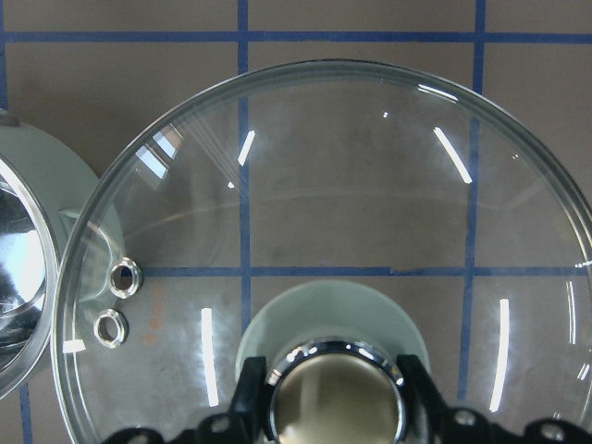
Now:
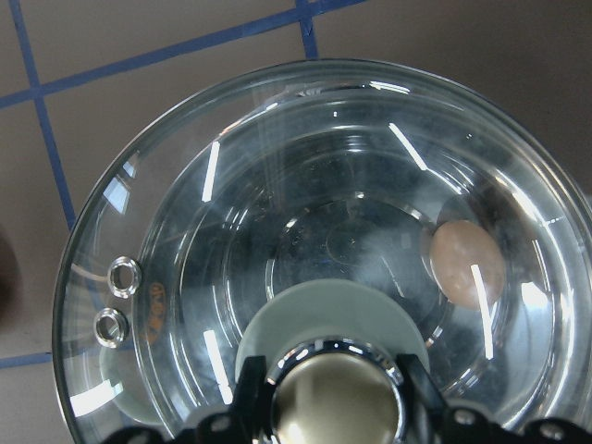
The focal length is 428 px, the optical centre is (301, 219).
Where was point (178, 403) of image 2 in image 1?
out of view
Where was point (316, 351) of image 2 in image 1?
moved
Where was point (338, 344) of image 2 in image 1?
moved
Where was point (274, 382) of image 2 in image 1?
moved
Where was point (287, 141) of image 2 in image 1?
out of view
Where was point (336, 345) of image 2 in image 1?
moved
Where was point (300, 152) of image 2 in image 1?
out of view
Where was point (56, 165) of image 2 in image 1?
out of view
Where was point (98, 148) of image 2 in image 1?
out of view
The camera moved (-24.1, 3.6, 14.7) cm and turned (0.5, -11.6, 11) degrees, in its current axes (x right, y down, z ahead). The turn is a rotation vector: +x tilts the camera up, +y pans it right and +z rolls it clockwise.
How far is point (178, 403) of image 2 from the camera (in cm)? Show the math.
Same point in image 1: out of view, so can't triangulate
Depth by eye ≈ 21.7 cm
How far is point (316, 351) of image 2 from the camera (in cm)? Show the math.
Same point in image 1: it moved, so can't triangulate
Depth by eye ≈ 14.0 cm
